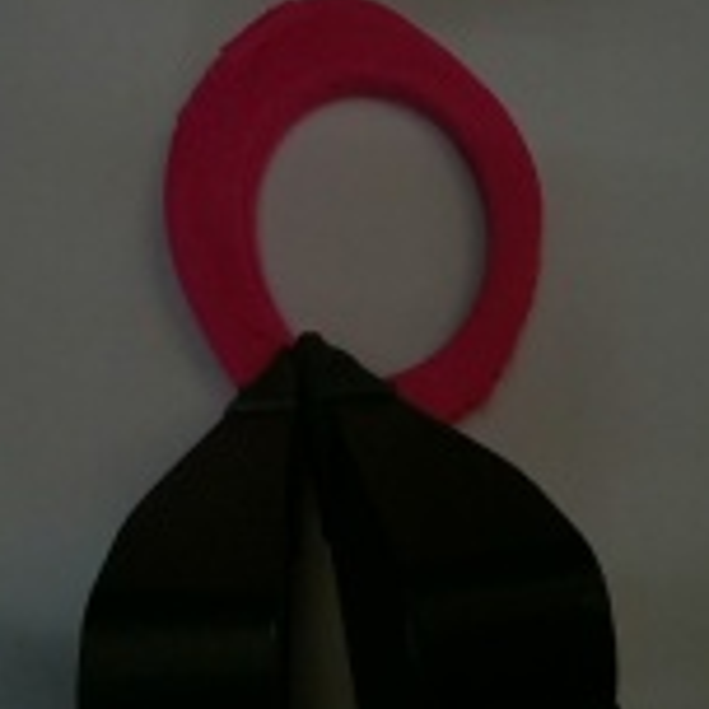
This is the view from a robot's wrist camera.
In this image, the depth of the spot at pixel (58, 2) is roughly 7 inches.
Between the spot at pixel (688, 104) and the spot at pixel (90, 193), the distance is 6 inches.
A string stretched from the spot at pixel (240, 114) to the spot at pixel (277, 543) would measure 4 inches.
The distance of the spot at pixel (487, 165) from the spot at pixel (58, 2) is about 4 inches.
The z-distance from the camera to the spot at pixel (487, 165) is 7 inches.
